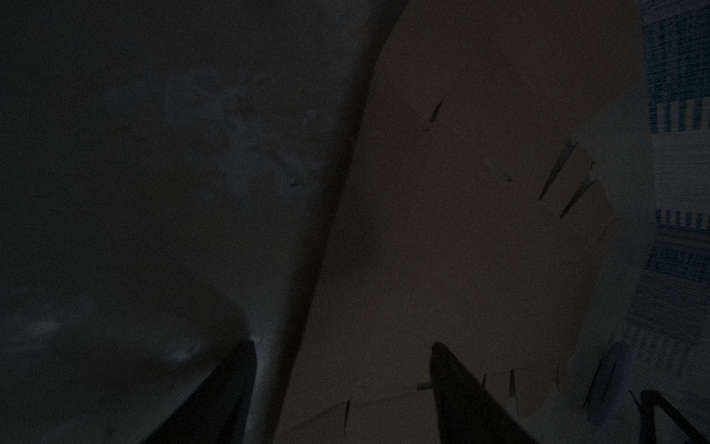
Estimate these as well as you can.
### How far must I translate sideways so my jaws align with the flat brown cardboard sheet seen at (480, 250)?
I'd say 10.2cm right.

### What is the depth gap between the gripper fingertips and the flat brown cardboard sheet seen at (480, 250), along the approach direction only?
Something like 8.6cm.

